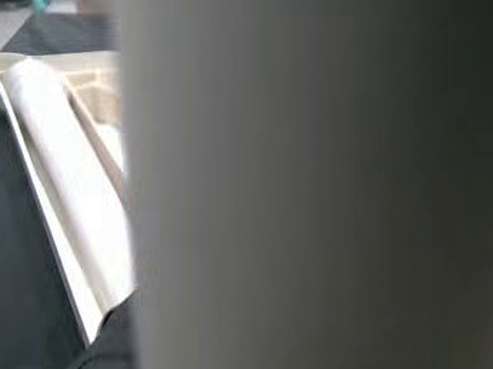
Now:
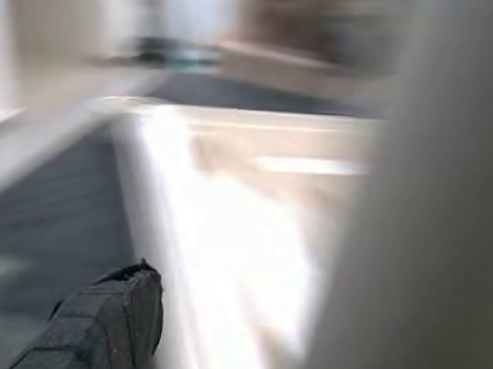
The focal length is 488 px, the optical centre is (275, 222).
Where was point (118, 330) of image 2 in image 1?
on the gripper
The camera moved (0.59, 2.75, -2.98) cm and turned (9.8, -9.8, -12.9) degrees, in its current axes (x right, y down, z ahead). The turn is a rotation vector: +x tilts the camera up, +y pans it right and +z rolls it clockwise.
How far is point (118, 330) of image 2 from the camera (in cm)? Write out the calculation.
Same point in image 1: it moves with the camera, so can't triangulate
Depth by eye ≈ 8.2 cm
